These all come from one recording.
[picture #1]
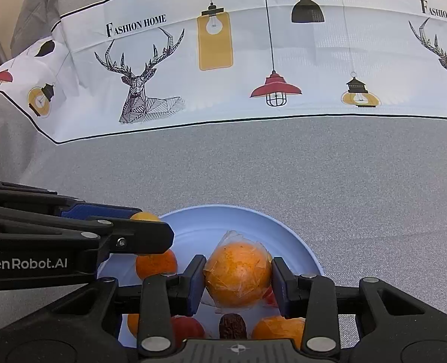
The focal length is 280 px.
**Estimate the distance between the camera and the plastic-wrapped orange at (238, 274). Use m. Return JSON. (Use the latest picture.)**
{"result_m": 0.125}

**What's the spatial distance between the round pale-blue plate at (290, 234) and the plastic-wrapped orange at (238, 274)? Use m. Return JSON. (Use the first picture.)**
{"result_m": 0.116}

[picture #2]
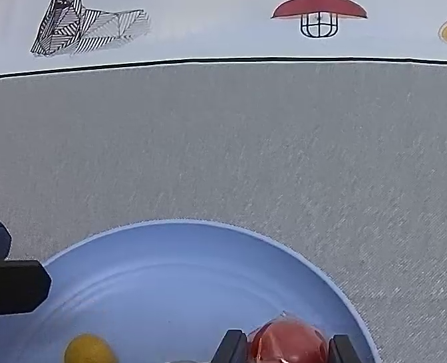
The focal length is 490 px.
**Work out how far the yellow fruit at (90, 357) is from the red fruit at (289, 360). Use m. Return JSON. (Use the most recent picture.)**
{"result_m": 0.122}

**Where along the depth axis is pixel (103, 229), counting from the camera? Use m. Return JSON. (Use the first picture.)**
{"result_m": 0.122}

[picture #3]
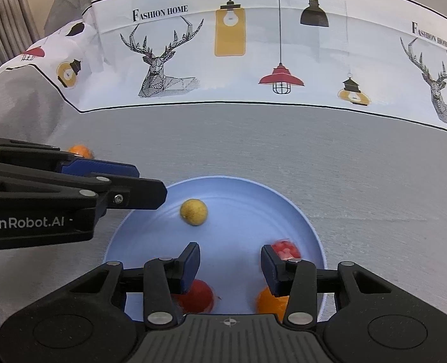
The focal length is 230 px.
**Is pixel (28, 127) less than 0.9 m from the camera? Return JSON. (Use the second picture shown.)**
{"result": true}

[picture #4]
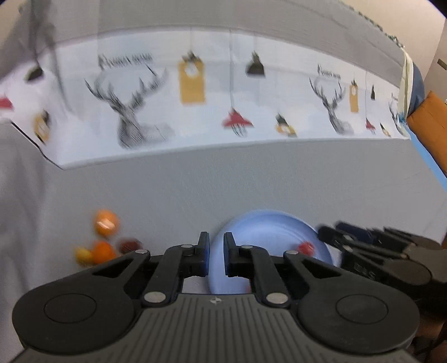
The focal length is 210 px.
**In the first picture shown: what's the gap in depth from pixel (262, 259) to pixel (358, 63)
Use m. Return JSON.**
{"result_m": 0.283}

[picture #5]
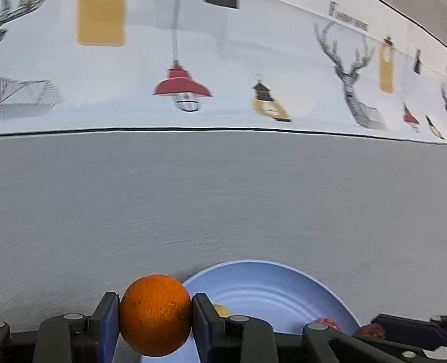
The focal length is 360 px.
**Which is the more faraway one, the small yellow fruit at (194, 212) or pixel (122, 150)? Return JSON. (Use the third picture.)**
{"result": "pixel (122, 150)"}

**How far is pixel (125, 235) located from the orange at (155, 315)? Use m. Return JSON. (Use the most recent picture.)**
{"result_m": 0.160}

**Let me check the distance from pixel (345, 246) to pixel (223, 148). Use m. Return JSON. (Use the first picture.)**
{"result_m": 0.202}

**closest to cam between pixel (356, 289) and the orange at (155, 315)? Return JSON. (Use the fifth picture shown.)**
{"result": "orange at (155, 315)"}

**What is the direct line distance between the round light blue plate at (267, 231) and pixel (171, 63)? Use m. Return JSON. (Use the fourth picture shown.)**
{"result_m": 0.420}

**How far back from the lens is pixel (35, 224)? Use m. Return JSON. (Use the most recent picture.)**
{"result_m": 0.248}

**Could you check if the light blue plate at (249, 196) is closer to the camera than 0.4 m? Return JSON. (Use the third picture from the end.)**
{"result": true}

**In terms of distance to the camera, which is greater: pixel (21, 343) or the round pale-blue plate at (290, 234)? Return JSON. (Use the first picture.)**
{"result": "round pale-blue plate at (290, 234)"}

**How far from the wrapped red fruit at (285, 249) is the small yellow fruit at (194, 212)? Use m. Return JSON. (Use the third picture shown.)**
{"result_m": 0.093}

